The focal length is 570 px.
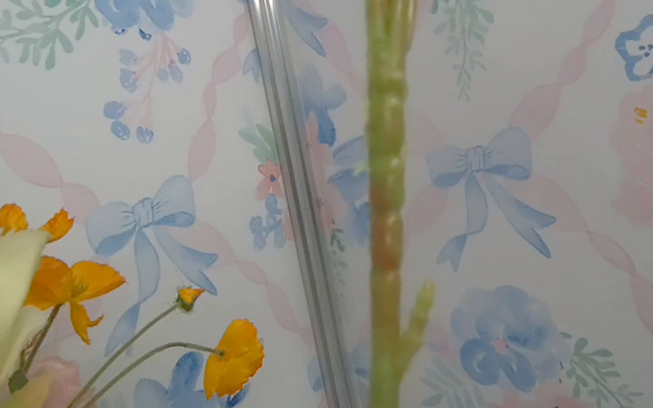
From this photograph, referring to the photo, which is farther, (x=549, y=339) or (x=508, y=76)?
(x=549, y=339)

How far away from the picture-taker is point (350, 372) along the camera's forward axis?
2.963 ft

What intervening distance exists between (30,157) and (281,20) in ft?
1.258

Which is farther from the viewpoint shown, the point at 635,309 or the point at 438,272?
the point at 438,272

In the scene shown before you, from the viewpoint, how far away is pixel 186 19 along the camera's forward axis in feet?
2.454

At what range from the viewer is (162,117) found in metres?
0.716

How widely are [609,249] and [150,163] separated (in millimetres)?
544

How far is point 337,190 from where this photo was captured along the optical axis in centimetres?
84.6

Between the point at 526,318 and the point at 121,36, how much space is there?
58.6 centimetres

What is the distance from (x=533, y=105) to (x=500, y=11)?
109 millimetres

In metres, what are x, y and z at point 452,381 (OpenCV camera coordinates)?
(0.180, 0.231, 0.799)

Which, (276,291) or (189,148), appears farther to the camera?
(276,291)

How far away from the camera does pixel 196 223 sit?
747 millimetres

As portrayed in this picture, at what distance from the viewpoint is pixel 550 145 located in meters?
0.634

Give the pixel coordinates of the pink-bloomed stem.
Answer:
(385, 174)

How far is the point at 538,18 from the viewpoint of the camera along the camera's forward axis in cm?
60.4

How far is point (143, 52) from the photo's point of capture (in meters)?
0.700

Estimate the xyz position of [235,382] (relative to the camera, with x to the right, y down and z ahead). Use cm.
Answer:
(-7.9, 15.0, 53.6)
